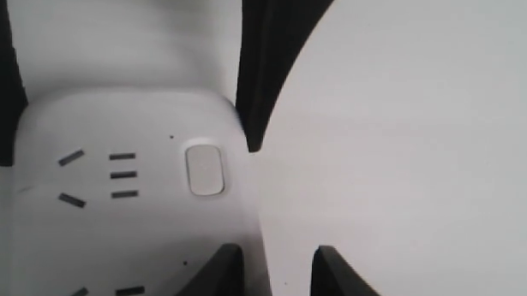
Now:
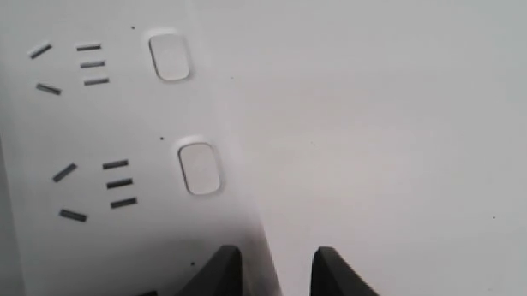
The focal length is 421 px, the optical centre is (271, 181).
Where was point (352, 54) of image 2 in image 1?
[426, 248]
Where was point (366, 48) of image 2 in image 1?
[442, 240]
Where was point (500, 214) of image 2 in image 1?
out of view
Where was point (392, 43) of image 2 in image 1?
[473, 234]
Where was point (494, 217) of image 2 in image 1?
out of view
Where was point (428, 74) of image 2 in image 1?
[511, 275]
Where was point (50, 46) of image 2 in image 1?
[87, 287]
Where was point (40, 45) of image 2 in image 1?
[75, 286]
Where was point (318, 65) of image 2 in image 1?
[387, 262]
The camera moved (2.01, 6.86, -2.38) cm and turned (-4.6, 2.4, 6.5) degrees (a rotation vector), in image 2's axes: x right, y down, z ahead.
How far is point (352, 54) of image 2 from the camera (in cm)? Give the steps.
Match in image 1: (426, 248)
Lens distortion: small
Corrected for the turn = (426, 248) rotated by (4.6, -2.4, -6.5) degrees = (410, 197)
Disparity in y = 197 - 54 = 143 px
Pixels from centre = 197 - 181 = 16 px
Depth = (focal length * move down - pixels from centre * move ahead) / disparity = (421 * 6.86 - 16 * (-2.38)) / 143 = (2888.06 - (-38.08)) / 143 = 2926.14 / 143 = 20.5 cm
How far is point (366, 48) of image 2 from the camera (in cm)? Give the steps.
Match in image 1: (442, 240)
Lens distortion: small
Corrected for the turn = (442, 240) rotated by (4.6, -2.4, -6.5) degrees = (424, 187)
Disparity in y = 187 - 48 = 139 px
Pixels from centre = 187 - 181 = 6 px
Depth = (focal length * move down - pixels from centre * move ahead) / disparity = (421 * 6.86 - 6 * (-2.38)) / 139 = (2888.06 - (-14.28)) / 139 = 2902.34 / 139 = 20.9 cm
